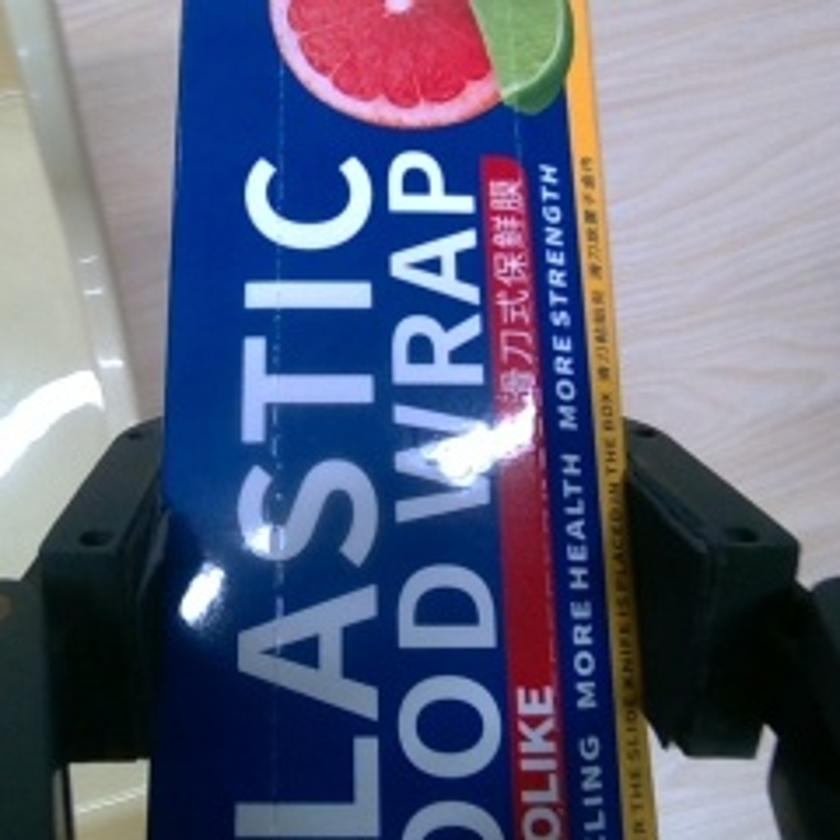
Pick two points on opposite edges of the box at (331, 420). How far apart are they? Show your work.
Real size ≈ 5.1 cm
Endpoints: (166, 420), (624, 420)
Apparent size = 624 - 166 = 458 px
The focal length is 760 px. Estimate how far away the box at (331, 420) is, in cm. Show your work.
Depth = focal length · real size / apparent size = 760 · 5.1 / 458 = 8.5 cm
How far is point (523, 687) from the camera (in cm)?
7.9
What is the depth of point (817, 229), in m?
0.402
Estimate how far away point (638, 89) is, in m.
0.393
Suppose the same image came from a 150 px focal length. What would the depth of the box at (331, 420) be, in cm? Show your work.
Depth = focal length · real size / apparent size = 150 · 5.1 / 458 = 1.7 cm
